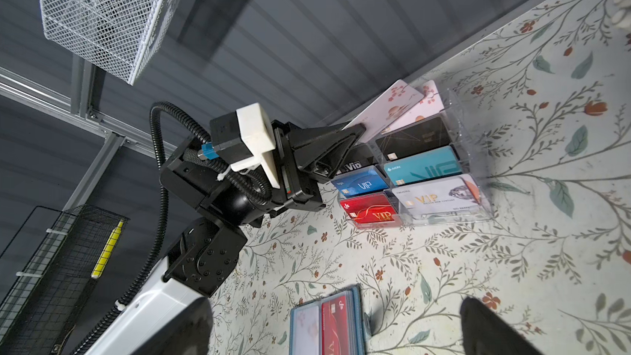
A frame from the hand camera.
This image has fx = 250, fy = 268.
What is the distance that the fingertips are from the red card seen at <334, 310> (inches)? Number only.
12.0

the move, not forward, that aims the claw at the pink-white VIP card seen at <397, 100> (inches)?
2.4 to the right, 1.2 up

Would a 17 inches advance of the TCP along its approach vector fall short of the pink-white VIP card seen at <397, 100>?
nope

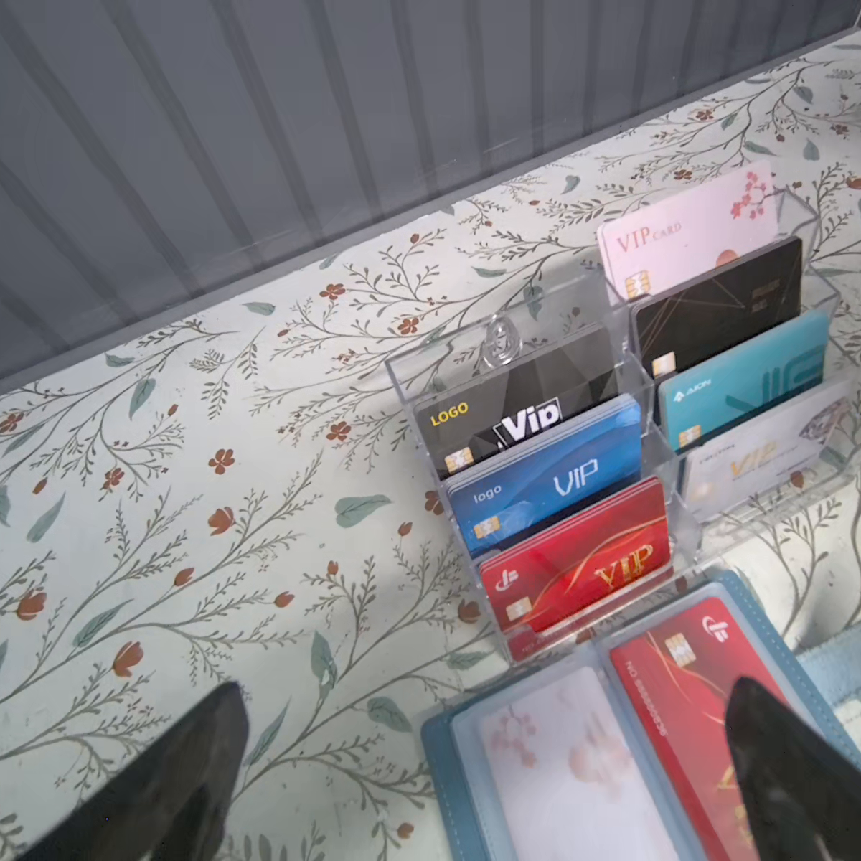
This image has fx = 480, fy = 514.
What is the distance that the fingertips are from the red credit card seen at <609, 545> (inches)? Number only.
5.2

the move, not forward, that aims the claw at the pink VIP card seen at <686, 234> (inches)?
3.7 to the right, 2.5 up

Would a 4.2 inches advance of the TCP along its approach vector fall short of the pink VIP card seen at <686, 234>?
yep

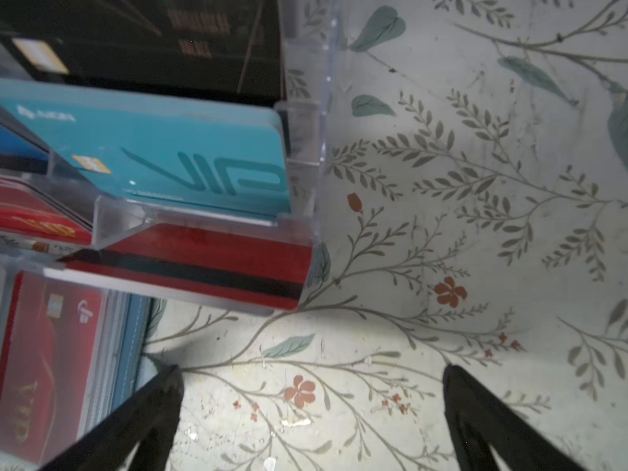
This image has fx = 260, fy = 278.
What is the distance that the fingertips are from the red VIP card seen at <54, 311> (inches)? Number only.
5.5

